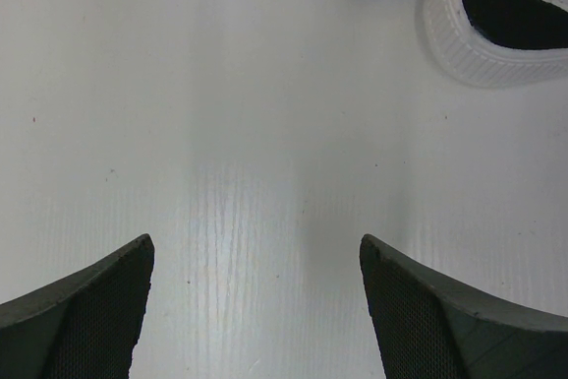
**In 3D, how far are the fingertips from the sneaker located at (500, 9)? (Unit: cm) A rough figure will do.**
That's about 15cm.

